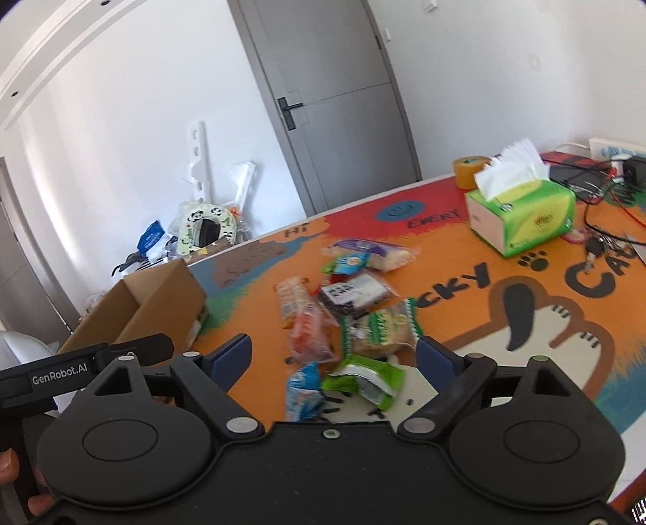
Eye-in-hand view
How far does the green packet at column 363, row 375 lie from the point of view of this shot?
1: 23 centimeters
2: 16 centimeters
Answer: 1
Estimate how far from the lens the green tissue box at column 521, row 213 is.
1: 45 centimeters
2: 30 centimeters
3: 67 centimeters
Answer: 2
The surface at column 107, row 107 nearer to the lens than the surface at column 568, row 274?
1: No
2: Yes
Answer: 1
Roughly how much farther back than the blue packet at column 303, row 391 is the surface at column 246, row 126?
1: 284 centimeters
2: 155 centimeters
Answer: 2
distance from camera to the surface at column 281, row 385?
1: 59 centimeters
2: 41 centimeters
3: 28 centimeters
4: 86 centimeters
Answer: 3
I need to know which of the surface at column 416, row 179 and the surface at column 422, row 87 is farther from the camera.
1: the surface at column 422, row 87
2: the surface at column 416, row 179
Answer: 2
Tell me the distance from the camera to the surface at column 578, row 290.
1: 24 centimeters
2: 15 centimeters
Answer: 1
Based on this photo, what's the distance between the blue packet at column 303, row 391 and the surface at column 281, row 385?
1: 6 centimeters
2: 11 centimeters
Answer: 1
